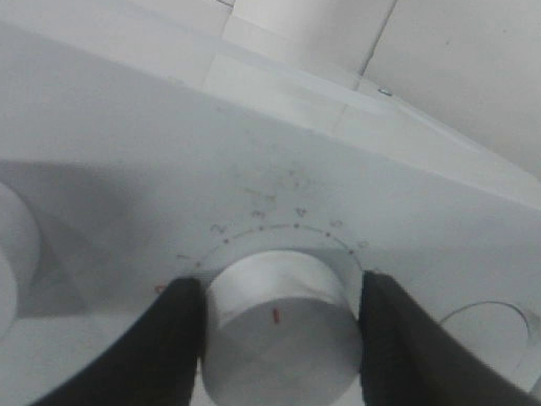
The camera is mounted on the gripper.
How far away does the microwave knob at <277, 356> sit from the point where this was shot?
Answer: 11.4 centimeters
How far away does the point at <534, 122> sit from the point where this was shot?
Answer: 21.8 centimeters
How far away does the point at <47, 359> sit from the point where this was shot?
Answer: 12.6 centimeters
